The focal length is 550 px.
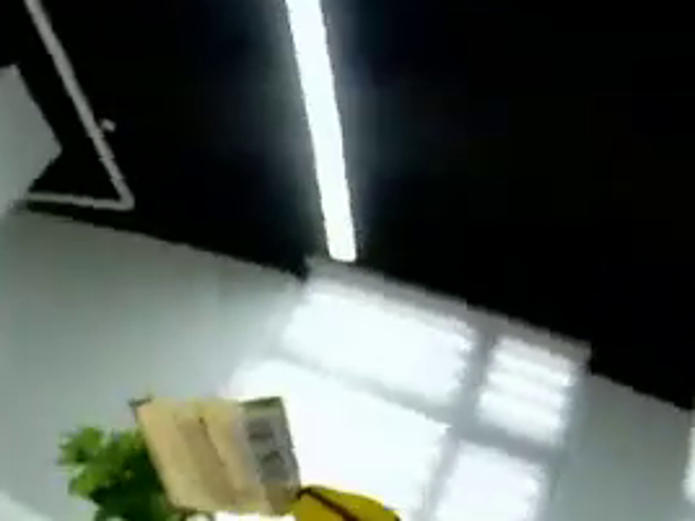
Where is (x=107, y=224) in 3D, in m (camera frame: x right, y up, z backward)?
(-1.700, 0.314, -3.705)

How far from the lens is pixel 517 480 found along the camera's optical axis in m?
2.417

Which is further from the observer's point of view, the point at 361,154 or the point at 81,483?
the point at 361,154

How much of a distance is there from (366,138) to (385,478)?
64.30 inches

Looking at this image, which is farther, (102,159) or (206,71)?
(102,159)

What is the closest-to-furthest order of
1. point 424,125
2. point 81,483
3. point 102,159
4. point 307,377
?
point 81,483 < point 424,125 < point 307,377 < point 102,159

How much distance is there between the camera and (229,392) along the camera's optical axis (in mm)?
2742

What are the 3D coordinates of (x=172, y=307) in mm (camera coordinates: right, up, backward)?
(-1028, -258, -3131)

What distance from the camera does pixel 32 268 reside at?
11.420ft

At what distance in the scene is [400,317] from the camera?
3.039 metres

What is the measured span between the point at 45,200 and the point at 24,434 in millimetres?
1976

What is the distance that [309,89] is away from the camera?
213.8 centimetres

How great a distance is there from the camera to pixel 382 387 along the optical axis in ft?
9.068

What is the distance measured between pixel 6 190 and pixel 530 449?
3.232 metres

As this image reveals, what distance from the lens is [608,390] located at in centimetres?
270.3

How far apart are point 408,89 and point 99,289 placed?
224.5 centimetres

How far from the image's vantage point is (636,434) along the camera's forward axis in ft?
8.257
